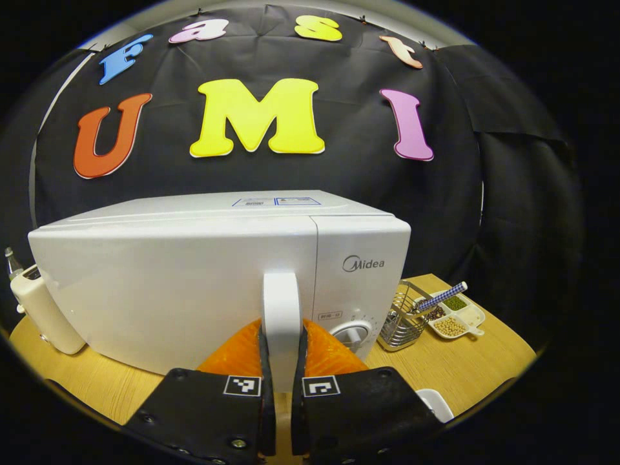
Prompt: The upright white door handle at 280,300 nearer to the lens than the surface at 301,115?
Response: yes

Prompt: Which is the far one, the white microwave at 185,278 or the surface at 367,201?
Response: the surface at 367,201

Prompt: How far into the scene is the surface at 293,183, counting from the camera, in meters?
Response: approximately 0.478 m

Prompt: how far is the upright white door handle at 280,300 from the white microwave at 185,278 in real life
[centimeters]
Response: approximately 5.9 cm

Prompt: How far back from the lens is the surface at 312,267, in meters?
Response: approximately 0.119 m

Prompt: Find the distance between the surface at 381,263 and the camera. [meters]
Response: approximately 0.131 m

